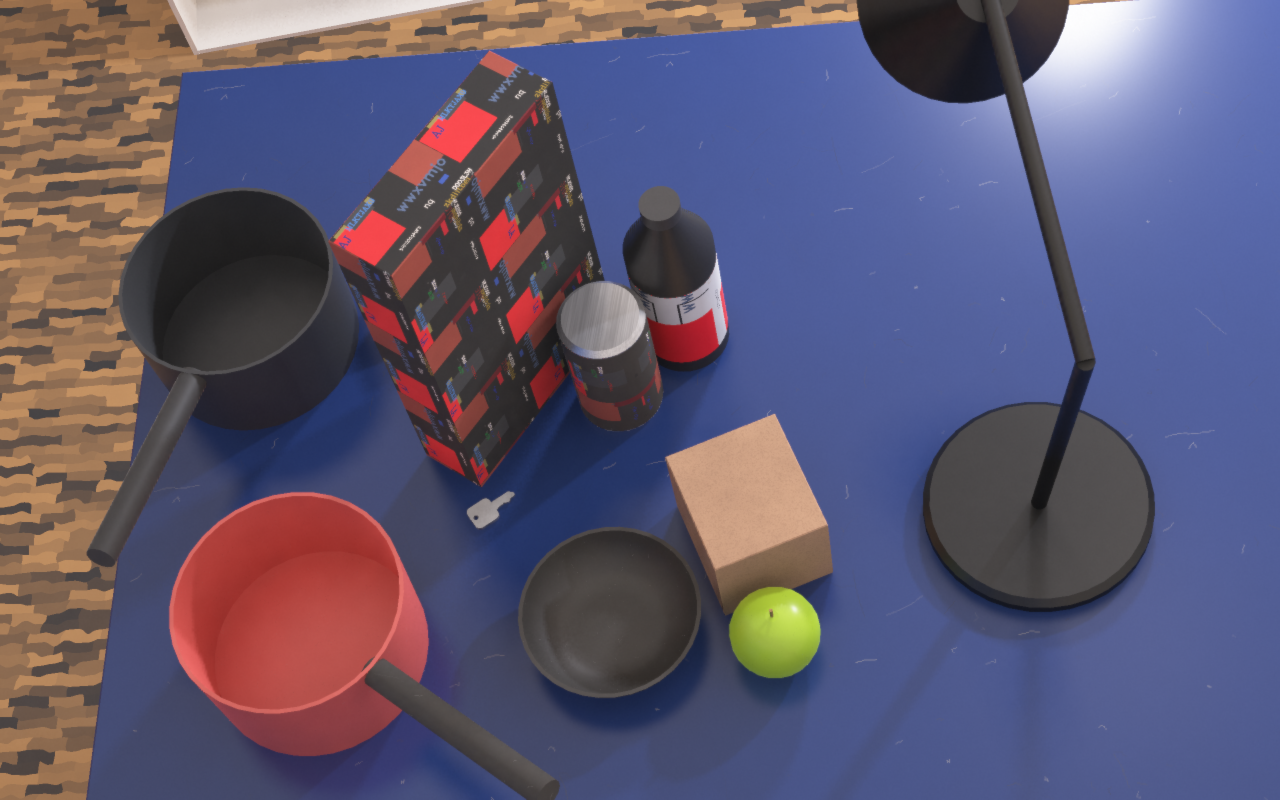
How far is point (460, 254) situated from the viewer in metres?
1.449

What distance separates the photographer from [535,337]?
160.8 cm

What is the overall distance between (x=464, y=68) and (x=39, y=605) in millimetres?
905

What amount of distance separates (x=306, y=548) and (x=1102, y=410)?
610 mm

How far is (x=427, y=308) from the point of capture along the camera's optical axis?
1.445 m

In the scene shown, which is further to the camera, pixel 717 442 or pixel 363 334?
pixel 363 334

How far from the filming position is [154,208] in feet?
8.636

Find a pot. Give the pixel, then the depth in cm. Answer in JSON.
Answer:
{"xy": [226, 315], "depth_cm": 175.4}

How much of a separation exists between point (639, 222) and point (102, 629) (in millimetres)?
1066

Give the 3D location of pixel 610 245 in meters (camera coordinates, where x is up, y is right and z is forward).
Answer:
(0.125, -0.024, 1.745)

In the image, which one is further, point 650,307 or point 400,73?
point 400,73

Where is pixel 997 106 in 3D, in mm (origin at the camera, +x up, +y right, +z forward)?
(241, 293, 1763)

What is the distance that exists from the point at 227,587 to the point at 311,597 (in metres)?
0.063

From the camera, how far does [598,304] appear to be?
1.575 m

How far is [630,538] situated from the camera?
1584 mm

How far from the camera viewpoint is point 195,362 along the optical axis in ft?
5.694

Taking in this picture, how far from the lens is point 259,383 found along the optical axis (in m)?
1.642

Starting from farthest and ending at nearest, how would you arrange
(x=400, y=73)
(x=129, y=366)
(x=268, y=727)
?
(x=129, y=366) > (x=400, y=73) > (x=268, y=727)
